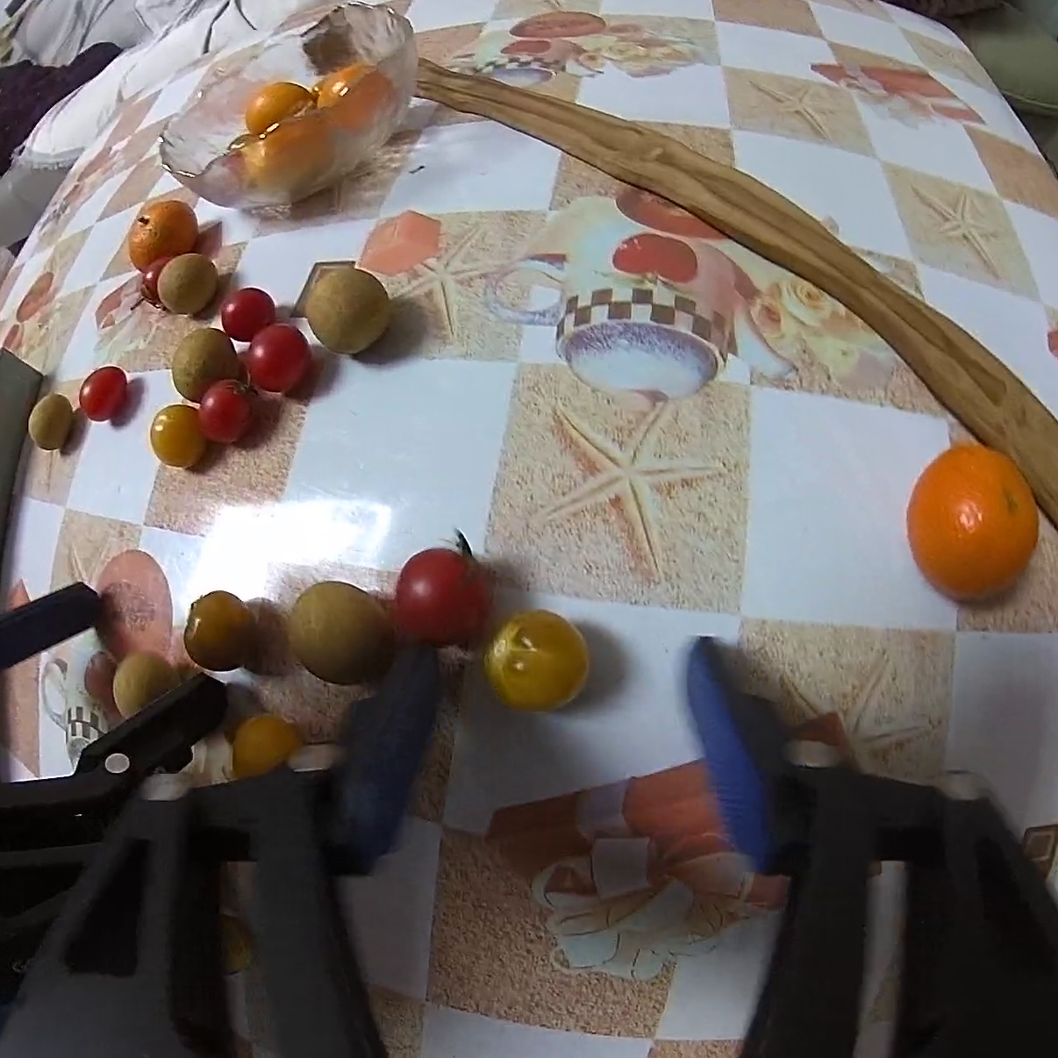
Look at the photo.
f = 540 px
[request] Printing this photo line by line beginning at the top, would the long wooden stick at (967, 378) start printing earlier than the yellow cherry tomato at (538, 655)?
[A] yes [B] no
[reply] A
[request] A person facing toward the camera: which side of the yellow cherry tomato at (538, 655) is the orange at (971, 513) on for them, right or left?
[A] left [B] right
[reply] A
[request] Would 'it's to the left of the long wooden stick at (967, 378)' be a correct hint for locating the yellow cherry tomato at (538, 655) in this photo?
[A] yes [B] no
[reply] A
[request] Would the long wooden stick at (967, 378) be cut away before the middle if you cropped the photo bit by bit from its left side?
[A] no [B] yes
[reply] A
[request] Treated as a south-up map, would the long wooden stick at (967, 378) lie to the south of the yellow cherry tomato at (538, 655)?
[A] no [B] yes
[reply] B
